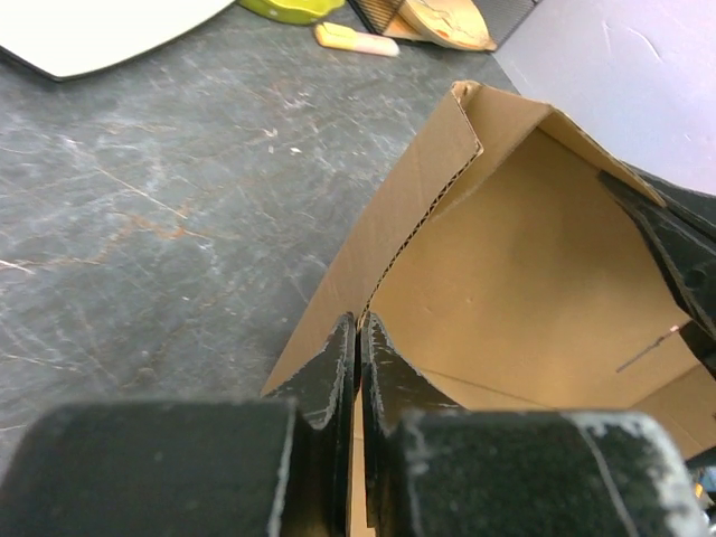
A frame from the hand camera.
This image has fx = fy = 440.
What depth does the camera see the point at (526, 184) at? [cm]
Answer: About 23.5 cm.
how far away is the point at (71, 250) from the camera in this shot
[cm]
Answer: The point at (71, 250) sits about 23.6 cm away.
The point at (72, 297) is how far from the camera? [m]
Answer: I'd estimate 0.226 m.
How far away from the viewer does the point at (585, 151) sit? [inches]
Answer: The depth is 7.8 in.
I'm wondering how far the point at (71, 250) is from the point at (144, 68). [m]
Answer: They're about 0.163 m apart.
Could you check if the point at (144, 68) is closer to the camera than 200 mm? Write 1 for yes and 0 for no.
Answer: 0
